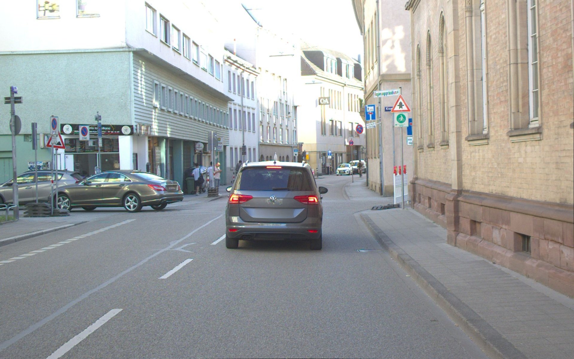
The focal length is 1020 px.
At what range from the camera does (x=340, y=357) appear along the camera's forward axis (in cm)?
823

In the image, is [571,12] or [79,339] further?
[571,12]

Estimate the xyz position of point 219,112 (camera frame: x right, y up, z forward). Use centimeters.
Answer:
(-432, 416, 6773)

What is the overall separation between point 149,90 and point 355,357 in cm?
3630

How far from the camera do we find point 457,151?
21317 mm

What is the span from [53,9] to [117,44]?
187 inches

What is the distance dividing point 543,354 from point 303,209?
1019cm

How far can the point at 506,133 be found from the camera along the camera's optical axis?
566 inches

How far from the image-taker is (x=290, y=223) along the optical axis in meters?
17.9

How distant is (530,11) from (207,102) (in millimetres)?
48680

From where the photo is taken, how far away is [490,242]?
50.3 ft

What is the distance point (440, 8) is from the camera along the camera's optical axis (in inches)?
963

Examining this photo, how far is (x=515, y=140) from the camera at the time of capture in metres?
13.8

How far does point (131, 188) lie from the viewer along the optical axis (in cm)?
3451

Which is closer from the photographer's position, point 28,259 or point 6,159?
point 28,259

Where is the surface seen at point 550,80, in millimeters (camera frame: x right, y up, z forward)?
(3108, 1112, 12015)

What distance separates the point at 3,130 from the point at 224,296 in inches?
1295

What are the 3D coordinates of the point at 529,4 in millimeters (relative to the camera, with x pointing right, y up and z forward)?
(3186, 2221, 13343)

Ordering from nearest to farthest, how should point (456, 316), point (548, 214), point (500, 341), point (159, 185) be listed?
point (500, 341) < point (456, 316) < point (548, 214) < point (159, 185)

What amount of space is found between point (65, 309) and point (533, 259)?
5.70 meters

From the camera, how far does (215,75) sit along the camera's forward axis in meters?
67.5

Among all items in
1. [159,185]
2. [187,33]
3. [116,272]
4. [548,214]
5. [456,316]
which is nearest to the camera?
[456,316]

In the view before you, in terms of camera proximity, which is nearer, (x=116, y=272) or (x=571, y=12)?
(x=571, y=12)
